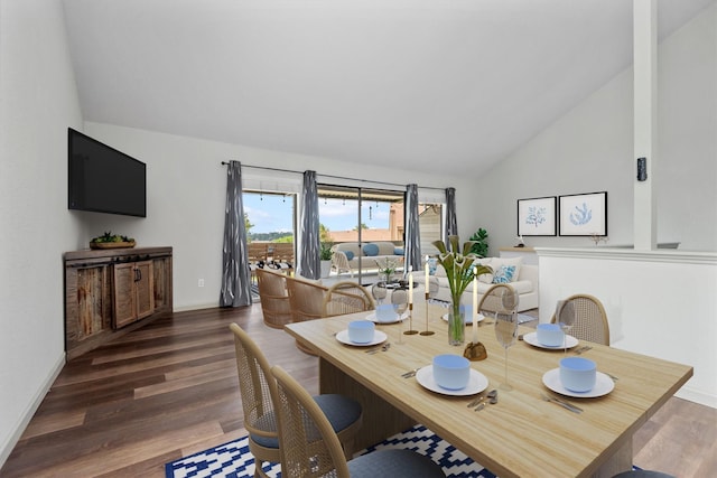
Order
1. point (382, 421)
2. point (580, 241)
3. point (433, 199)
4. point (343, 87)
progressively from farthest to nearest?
point (433, 199) → point (580, 241) → point (343, 87) → point (382, 421)

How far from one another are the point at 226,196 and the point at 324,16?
9.16ft

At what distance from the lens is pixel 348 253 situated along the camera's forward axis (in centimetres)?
787

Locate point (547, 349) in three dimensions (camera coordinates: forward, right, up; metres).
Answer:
(1.35, 0.74, -0.43)

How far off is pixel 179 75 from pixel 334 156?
2.76m

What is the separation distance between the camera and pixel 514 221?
7.36 m

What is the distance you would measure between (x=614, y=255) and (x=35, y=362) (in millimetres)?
4123

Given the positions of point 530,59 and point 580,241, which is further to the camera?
point 580,241

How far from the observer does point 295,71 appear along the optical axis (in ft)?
13.5

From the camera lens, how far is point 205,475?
61.8 inches

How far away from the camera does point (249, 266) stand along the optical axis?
527 centimetres

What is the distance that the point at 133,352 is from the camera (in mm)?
3184

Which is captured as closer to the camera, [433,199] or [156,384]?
[156,384]

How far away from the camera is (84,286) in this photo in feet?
10.3

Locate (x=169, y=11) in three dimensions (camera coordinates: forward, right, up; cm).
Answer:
(316, -173, 209)

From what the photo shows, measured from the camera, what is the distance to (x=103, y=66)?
3596 millimetres

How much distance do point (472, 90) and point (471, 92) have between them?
0.14ft

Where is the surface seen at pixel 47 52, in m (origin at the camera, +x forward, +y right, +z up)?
(2.52, -2.27, 1.37)

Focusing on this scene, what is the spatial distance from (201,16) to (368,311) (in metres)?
3.20

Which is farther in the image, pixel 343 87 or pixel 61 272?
pixel 343 87

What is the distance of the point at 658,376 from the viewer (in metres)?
1.10

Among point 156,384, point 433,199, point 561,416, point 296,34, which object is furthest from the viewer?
point 433,199

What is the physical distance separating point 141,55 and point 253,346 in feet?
12.6
